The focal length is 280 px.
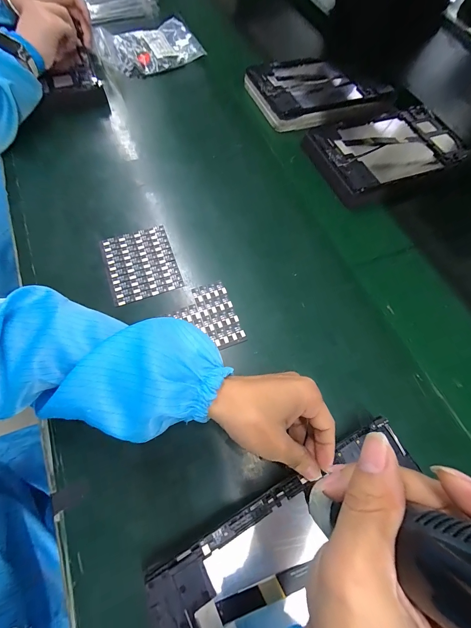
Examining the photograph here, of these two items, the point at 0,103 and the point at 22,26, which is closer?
the point at 0,103

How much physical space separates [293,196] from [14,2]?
53.5 centimetres

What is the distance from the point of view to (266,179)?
1.517 feet

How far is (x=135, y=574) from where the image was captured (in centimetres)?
23.3

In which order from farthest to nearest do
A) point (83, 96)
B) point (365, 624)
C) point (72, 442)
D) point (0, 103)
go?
point (83, 96) > point (0, 103) > point (72, 442) > point (365, 624)

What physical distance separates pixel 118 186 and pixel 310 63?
17.76 inches

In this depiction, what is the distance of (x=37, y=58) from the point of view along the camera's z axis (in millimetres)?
428

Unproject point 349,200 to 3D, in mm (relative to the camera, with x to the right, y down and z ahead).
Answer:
(168, -166, 413)

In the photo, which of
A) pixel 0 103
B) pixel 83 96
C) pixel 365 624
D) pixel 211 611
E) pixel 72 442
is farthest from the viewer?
pixel 83 96

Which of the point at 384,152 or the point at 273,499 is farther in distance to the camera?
the point at 384,152

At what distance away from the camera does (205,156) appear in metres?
0.44

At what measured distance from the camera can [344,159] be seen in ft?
1.41

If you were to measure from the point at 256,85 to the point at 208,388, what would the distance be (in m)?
0.54

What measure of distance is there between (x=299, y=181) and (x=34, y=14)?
1.610 ft

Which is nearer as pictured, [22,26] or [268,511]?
[268,511]

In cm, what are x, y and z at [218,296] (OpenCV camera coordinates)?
(-2.0, -2.1, 34.0)

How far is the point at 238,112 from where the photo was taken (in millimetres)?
467

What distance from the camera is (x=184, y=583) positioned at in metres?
0.21

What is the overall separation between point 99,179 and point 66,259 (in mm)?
127

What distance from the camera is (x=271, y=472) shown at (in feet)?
0.87

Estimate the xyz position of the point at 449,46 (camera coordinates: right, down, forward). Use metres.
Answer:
(0.695, -0.865, 0.914)

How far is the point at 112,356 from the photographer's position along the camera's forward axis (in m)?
0.22

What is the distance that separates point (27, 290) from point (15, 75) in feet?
1.15
